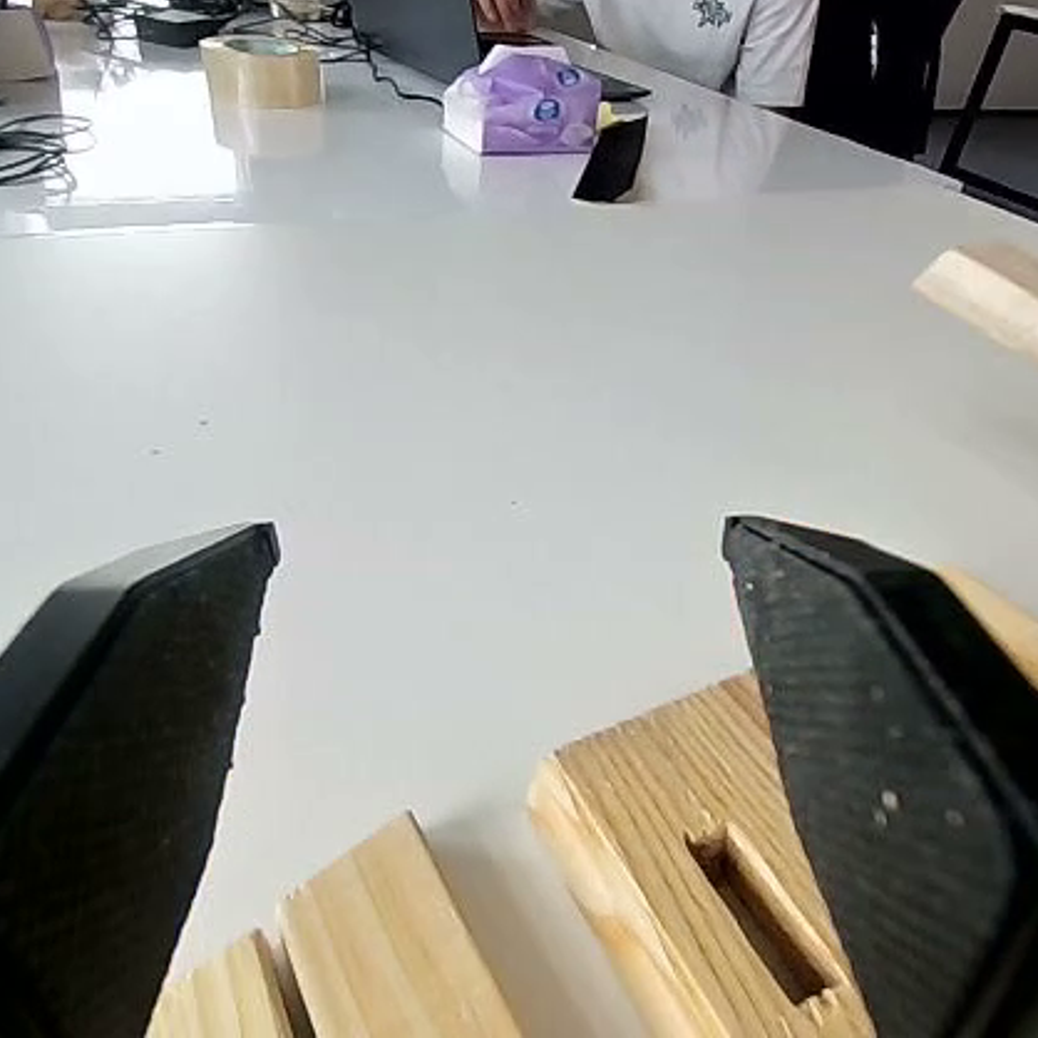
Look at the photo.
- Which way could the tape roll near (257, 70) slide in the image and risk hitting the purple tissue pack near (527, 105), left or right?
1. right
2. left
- 1.
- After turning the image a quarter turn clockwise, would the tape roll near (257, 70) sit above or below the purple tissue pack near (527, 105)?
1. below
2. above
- 2.
